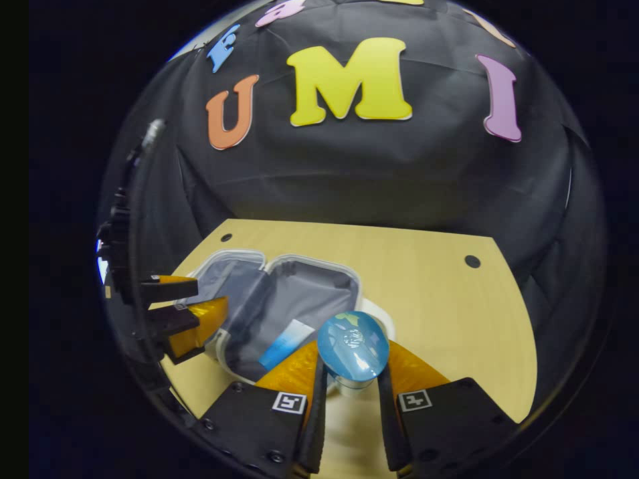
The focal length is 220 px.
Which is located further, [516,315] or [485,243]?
[485,243]

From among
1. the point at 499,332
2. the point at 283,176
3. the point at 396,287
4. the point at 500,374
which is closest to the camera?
the point at 500,374

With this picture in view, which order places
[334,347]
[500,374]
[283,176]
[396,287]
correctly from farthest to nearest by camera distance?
[283,176] → [396,287] → [500,374] → [334,347]

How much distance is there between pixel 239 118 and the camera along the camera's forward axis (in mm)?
539

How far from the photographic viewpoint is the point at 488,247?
0.539m

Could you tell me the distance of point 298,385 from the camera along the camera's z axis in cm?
7.9

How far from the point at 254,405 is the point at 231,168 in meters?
0.731

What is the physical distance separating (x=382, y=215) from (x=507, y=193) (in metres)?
0.450

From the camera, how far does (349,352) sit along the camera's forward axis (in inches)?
3.44

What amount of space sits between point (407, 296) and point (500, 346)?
0.820ft

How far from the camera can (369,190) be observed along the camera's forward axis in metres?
0.644

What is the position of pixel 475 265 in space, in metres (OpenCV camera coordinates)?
(0.416, 0.072, 0.480)

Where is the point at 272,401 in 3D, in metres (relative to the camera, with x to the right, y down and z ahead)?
(-0.021, 0.068, 0.060)

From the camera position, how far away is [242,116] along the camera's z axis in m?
0.533

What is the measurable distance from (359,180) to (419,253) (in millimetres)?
298

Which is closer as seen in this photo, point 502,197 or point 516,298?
point 516,298

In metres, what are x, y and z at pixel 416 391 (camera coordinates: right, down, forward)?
(0.036, 0.067, 0.059)

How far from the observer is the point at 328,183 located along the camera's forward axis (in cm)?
65.9

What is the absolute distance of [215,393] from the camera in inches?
10.55

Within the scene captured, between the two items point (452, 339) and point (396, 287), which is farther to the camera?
point (396, 287)

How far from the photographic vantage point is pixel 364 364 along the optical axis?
0.269ft

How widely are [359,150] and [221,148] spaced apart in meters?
0.437

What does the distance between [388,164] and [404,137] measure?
10.3cm
